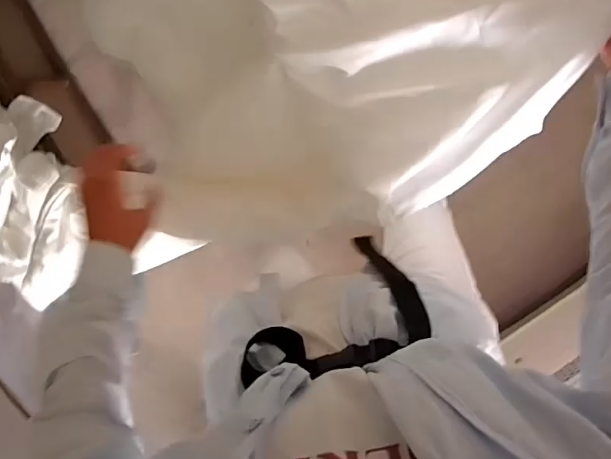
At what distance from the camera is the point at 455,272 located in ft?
2.134

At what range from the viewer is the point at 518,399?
0.244 m

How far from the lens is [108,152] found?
531mm

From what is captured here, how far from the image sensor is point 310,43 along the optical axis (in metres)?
0.514

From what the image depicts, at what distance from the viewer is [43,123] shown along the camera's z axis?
3.343 ft

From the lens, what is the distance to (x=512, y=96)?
0.455 meters

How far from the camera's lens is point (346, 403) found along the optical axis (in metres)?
0.296

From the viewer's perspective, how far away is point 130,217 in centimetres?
49.0

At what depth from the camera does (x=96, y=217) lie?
47.7cm
